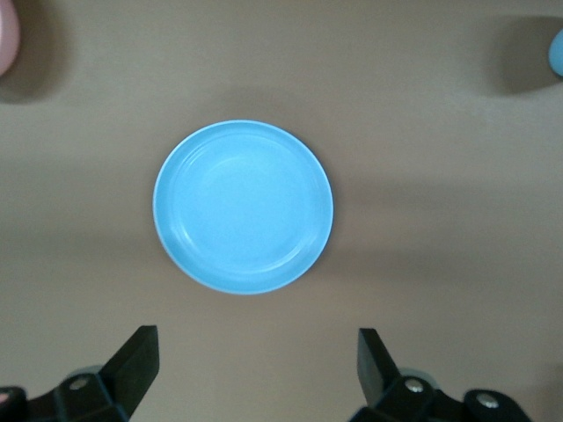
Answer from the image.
Lateral offset, tool tip to the blue plate seen at x=243, y=198?
1. 33 mm right 2. 33 mm left
Answer:
2
Along the gripper's pointing direction, would the blue plate seen at x=243, y=198 lie beyond a 100 mm advance?
1. Yes 2. No
Answer:
1
Looking at the wrist feed, should the fingers be moved up or down to point at the blue plate seen at x=243, y=198?
1. up 2. down
Answer:
1
